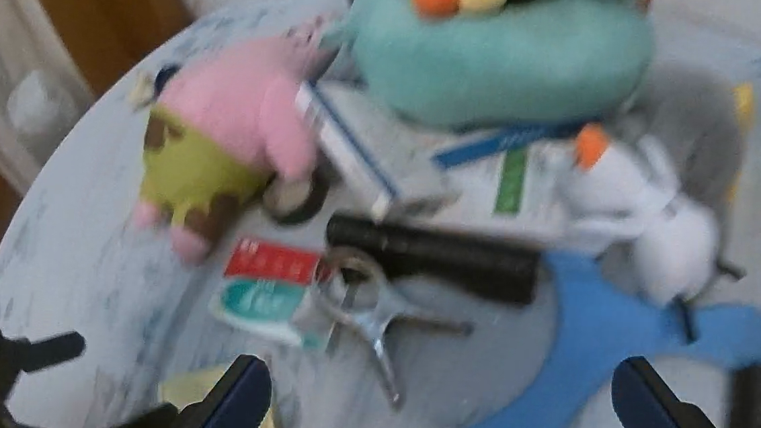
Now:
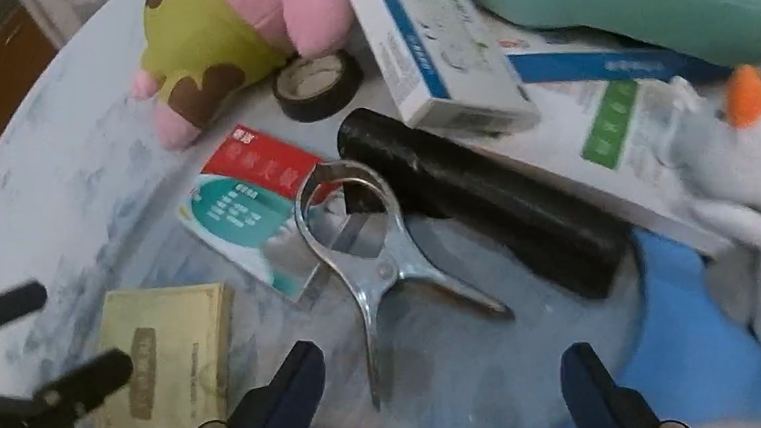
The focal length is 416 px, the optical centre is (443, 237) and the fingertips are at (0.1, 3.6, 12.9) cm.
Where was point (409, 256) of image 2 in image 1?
[395, 305]
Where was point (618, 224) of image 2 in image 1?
[528, 251]
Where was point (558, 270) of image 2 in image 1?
[498, 291]
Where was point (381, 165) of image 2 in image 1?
[362, 249]
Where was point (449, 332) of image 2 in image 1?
[432, 350]
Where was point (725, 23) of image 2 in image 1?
[577, 95]
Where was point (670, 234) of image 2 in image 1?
[565, 248]
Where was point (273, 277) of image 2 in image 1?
[303, 340]
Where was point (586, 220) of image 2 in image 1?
[504, 254]
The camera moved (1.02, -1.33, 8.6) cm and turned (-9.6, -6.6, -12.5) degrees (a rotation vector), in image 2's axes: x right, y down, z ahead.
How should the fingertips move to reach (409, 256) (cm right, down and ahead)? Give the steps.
Match in image 1: (395, 305)
Lens distortion: small
With the camera's turn undone = (395, 305) rotated by (9.6, 6.6, 12.5) degrees = (437, 228)
Parallax in x = 437 - 409 = 28 px
Pixels from centre = 437 - 443 = -6 px
Depth = (focal length * move right - pixels from centre * move ahead) / parallax = (416 * 1.02 - (-6) * 8.6) / 28 = (424.32 - (-51.6)) / 28 = 475.92 / 28 = 17.0 cm
Right of the camera = (x - centre x) * depth / focal length = (409 - 443) * 17.0 / 416 = -1.4 cm
Down from the camera = (y - centre y) * depth / focal length = (256 - 237) * 17.0 / 416 = 0.8 cm
From the fingertips = (right, down, depth) - fingertips = (-1.4, 0.8, 17.0) - (0.1, 3.6, 12.9) = (-1.5, -2.8, 4.1) cm
Is that point where the fingertips would close? no
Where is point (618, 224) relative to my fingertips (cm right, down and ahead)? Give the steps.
Match in image 1: (528, 251)
Lens distortion: too large to triangulate
Depth: about 16.5 cm
Right of the camera: about 7.4 cm
Down from the camera: about -0.6 cm
From the fingertips = (right, down, depth) - fingertips = (7.4, -0.6, 16.5) - (0.1, 3.6, 12.9) = (7.3, -4.2, 3.6) cm
Is that point where the fingertips would close? no
